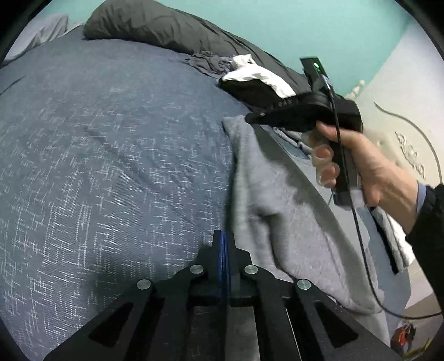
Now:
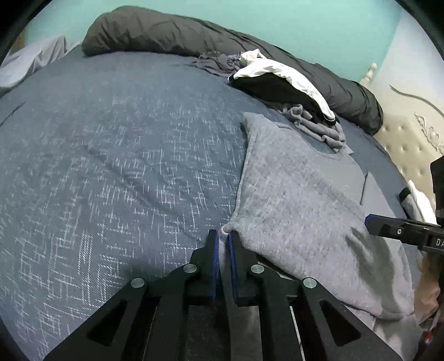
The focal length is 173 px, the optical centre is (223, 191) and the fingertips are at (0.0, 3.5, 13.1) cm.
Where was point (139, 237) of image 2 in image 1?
[133, 210]
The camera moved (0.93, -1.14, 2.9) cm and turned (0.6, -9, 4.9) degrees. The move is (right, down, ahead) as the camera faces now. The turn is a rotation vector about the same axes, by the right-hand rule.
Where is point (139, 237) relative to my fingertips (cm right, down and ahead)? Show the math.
In image 1: (133, 210)
Lens distortion: large, but it mostly cancels out here
With the camera's turn undone = (133, 210) rotated by (-0.6, 9, -4.9) degrees = (167, 217)
Parallax in x = 167 - 139 = 28 px
Pixels from centre = 167 - 223 = -56 px
Depth = (focal length * move right - pixels from centre * move ahead) / parallax = (173 * 0.93 - (-56) * 2.9) / 28 = (160.89 - (-162.4)) / 28 = 323.29 / 28 = 11.5 cm
Right of the camera ≈ -6.3 cm
Down from the camera ≈ 3.5 cm
Offset = (right, down, depth) - fingertips = (-6.3, 3.5, 11.5) - (0.0, 3.5, 13.1) = (-6.3, 0.0, -1.6) cm
Is that point where the fingertips would close? no
